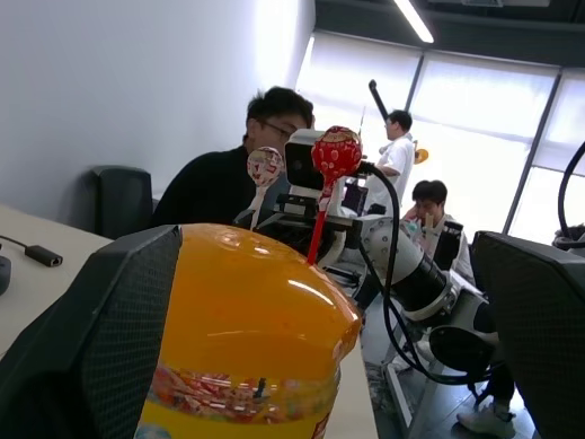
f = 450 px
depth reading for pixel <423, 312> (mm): 456
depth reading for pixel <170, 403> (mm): 186
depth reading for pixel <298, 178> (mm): 390
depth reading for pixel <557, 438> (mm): 73
